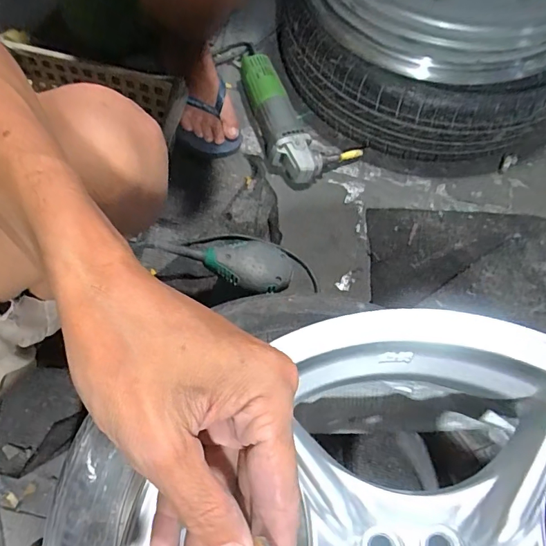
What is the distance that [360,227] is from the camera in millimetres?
763

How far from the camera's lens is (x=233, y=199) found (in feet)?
2.411

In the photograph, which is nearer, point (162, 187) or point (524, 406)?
point (162, 187)

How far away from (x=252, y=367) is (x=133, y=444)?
0.050 meters

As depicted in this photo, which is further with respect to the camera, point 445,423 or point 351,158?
point 351,158

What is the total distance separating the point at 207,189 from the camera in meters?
0.767

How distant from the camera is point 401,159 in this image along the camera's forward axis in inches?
32.00

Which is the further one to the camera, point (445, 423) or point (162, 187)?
point (445, 423)

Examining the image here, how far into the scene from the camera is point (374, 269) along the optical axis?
0.722 meters

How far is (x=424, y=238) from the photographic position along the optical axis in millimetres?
758

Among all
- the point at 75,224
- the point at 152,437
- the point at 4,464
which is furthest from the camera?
the point at 4,464

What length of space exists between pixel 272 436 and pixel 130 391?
54mm

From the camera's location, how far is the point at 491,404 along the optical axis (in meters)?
0.395

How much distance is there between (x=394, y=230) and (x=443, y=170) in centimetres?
15.4

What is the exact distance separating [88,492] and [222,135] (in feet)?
1.975

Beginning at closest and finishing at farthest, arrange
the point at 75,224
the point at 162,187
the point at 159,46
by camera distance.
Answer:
the point at 75,224, the point at 162,187, the point at 159,46

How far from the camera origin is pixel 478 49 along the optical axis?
65.2cm

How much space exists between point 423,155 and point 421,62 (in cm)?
15.9

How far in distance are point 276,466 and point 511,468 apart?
0.224 m

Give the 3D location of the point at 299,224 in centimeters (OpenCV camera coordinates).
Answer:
(3.9, -8.0, 76.2)

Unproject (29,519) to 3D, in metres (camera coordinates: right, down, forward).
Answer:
(-0.330, 0.335, 0.543)

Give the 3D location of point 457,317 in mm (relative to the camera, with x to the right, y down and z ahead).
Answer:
(129, 33, 341)

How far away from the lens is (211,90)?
0.804 metres
